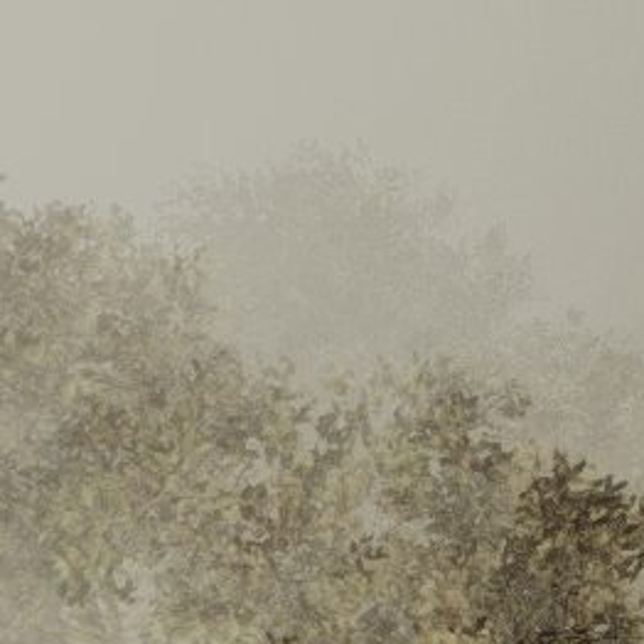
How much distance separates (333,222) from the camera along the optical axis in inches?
831

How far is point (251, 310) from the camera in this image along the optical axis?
20.6m

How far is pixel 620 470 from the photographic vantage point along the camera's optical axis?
24.3m

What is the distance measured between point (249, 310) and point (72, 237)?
12786mm

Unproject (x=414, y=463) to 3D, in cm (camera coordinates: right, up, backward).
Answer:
(91, -137, -736)

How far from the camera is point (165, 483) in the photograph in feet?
20.3

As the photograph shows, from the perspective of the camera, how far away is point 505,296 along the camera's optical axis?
2523 centimetres

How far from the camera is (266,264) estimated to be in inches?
894

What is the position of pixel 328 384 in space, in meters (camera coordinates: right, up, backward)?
(0.12, -0.77, -9.17)

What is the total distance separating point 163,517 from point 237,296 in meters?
5.25

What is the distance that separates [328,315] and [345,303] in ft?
3.05

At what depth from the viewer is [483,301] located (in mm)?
23449

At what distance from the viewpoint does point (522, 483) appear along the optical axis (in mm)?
8060

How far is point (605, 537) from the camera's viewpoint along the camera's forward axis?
18.1 ft

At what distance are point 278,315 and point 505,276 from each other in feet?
25.4
